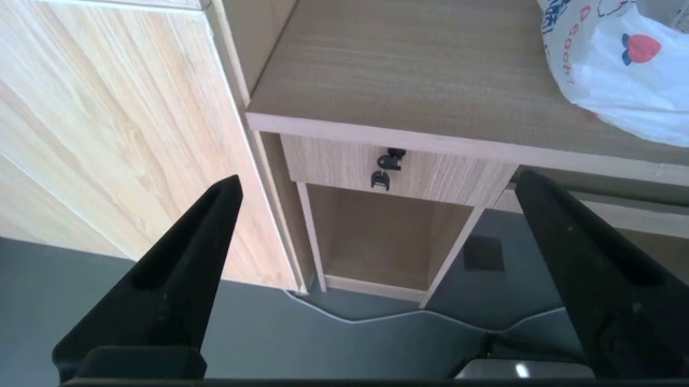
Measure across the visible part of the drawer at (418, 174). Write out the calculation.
True size ≈ 26.7 cm
Edge pixels: (287, 158), (505, 186)
Apparent size = √((505 − 287)² + (186 − 158)²) = 220 px
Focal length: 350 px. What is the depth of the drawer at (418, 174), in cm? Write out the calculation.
Distance from the camera = focal length × true size ÷ apparent size = 350 × 26.7 ÷ 220 = 42.5 cm
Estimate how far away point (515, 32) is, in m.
0.451
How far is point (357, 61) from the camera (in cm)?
41.4
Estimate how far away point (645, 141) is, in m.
0.347
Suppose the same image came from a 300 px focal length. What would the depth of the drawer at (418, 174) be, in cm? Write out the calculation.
Distance from the camera = focal length × true size ÷ apparent size = 300 × 26.7 ÷ 220 = 36.4 cm
